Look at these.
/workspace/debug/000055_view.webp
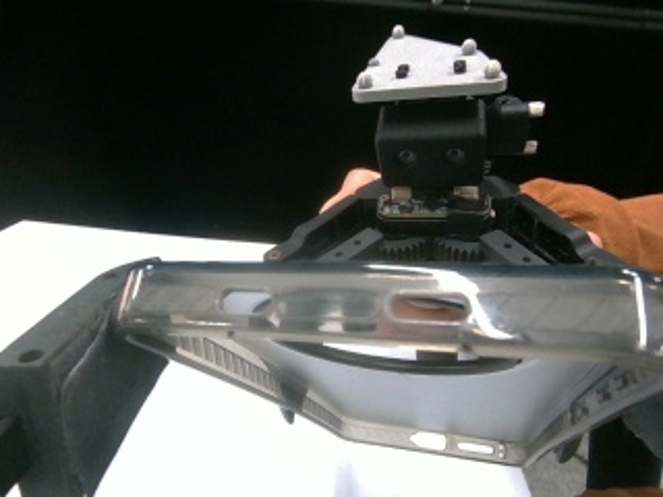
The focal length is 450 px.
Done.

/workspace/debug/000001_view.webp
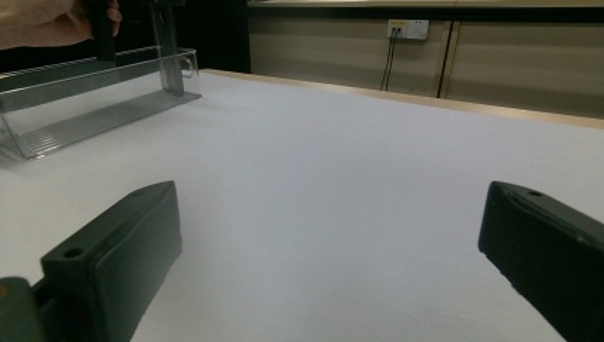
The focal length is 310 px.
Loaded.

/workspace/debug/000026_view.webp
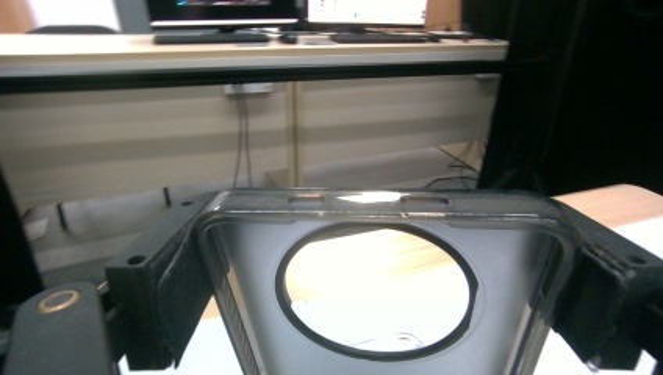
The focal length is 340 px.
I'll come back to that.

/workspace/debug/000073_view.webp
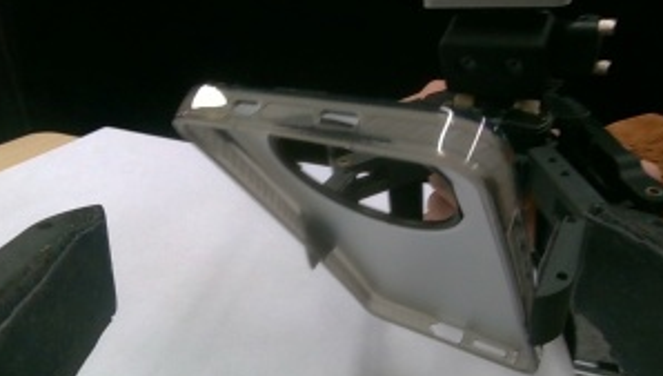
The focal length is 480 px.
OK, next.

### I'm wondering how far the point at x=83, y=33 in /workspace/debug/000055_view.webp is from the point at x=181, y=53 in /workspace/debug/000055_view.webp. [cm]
25.5

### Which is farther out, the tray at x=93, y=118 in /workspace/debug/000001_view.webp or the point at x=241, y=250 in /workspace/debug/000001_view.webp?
tray at x=93, y=118 in /workspace/debug/000001_view.webp

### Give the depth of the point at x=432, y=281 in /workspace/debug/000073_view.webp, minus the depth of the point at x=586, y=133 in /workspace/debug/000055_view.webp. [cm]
-91.5

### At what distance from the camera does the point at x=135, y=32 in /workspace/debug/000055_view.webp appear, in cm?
109.1

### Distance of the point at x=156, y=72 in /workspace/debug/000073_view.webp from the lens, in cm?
132.7

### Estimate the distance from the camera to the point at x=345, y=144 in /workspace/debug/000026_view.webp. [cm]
155.8

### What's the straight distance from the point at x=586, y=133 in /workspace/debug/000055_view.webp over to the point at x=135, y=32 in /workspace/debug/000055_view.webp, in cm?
113.2

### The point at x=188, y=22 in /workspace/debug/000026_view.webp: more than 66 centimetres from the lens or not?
yes

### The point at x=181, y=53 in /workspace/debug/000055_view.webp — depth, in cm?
109.8

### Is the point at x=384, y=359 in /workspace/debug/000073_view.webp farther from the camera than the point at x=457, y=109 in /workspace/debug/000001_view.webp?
no

